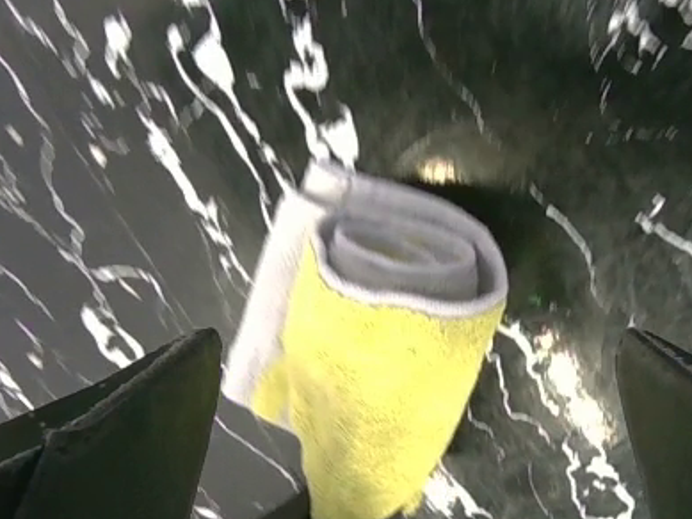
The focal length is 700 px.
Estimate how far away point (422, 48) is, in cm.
24.9
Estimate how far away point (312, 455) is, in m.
0.264
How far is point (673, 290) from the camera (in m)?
0.248
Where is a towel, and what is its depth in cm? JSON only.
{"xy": [379, 285], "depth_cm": 23.2}
